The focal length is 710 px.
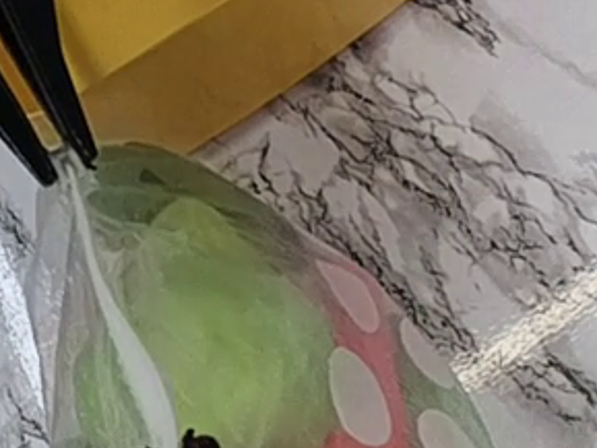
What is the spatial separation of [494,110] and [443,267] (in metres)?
0.09

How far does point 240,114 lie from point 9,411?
198 millimetres

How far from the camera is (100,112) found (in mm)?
282

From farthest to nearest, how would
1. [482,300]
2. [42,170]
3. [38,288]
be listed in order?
[38,288]
[482,300]
[42,170]

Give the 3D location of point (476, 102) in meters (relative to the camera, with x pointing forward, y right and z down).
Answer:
(0.368, 0.095, -0.061)

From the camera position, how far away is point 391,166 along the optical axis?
0.36 meters

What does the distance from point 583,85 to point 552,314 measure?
0.12 metres

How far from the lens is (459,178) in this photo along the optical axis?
35.7cm

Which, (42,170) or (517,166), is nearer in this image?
(42,170)

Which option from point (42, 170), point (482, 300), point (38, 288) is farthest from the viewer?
point (38, 288)

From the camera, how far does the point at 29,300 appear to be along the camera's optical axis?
1.200 ft

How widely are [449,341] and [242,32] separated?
171mm

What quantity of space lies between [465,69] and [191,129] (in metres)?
0.15

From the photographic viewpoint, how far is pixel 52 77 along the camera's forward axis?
0.621 ft

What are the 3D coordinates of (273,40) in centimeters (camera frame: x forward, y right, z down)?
(31.7, -1.0, -8.3)

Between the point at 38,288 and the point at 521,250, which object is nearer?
the point at 521,250

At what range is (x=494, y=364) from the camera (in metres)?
0.33

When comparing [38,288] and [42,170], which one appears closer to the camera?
[42,170]

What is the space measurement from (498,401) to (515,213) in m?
0.09

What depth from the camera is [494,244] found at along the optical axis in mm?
344

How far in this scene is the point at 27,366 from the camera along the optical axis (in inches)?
13.93

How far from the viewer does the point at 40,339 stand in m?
0.36

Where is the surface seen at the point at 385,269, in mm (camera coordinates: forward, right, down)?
(348, 42, 22)
